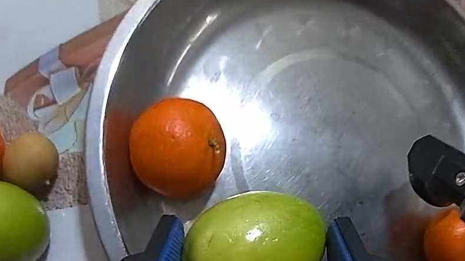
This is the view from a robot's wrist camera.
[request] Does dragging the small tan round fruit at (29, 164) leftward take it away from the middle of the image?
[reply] yes
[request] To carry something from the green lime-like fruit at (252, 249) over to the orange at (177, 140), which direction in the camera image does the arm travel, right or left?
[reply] left
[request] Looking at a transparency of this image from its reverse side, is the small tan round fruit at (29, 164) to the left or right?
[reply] right
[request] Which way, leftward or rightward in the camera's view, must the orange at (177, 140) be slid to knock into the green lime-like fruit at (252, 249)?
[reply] rightward
